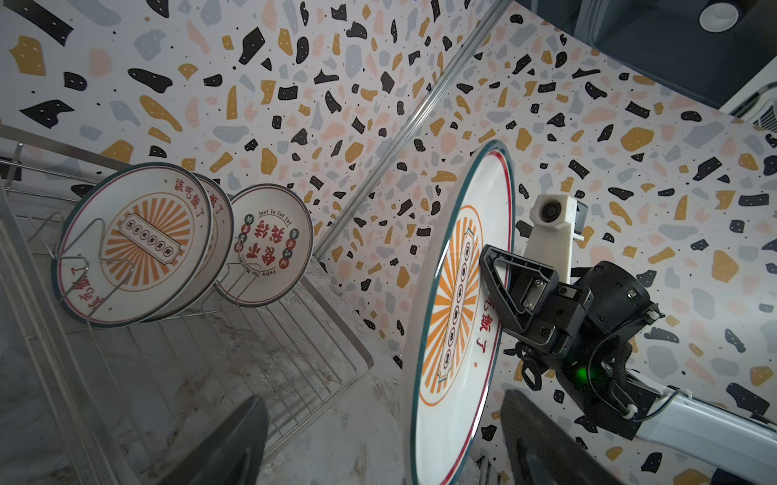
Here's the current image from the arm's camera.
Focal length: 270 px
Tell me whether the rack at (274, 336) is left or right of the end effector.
left
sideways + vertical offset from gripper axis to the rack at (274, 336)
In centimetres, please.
left by 19.0, down by 24.6
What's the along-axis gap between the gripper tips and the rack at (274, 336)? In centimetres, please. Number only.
29.6
